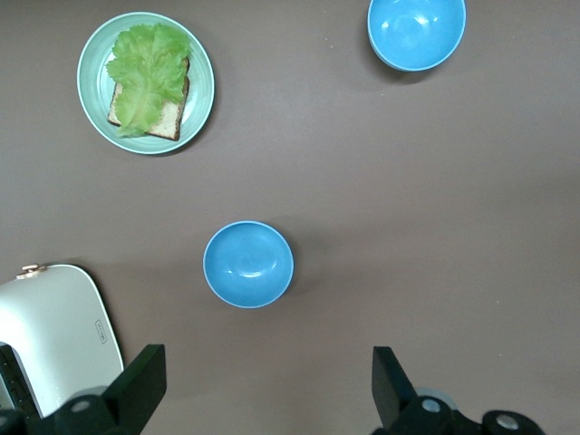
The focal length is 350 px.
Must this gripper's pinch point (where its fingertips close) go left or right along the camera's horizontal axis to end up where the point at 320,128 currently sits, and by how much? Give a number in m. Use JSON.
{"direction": "right", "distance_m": 0.053}

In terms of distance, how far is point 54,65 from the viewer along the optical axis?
0.527 metres

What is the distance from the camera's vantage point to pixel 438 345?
0.602m

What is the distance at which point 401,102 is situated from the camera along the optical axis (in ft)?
1.776

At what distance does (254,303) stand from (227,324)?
9.2cm

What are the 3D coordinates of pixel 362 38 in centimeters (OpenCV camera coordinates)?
(10.4, -27.6, 52.7)

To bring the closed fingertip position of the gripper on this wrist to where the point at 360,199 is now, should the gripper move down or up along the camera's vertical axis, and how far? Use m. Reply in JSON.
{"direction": "up", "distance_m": 0.097}

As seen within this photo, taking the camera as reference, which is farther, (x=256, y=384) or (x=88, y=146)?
(x=256, y=384)

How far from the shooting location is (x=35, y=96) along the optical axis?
0.534 m

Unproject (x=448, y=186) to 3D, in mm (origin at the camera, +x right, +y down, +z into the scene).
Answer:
(249, -56, 561)

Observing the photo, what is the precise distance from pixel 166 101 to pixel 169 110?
1.3cm

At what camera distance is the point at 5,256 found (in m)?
0.571

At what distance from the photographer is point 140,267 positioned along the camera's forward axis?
1.892 feet

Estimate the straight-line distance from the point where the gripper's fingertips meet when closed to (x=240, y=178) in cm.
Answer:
42.0

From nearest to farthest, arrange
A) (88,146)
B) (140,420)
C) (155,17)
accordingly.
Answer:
(140,420) < (155,17) < (88,146)

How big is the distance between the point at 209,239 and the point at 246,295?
10.9 centimetres

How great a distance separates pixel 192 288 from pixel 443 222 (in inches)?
16.81

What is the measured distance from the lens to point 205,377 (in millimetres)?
608

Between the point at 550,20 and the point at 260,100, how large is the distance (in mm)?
452

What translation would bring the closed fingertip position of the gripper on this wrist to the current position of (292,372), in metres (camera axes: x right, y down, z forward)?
(0.009, 0.199, 0.443)

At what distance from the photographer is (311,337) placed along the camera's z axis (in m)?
0.598

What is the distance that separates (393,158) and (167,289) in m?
0.427

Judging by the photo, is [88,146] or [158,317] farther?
[158,317]

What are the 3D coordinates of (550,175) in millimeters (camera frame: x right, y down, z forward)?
(415, -74, 560)

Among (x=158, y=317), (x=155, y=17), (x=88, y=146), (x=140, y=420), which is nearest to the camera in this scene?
(x=140, y=420)

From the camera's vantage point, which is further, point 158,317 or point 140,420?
point 158,317

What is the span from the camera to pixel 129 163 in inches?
21.68
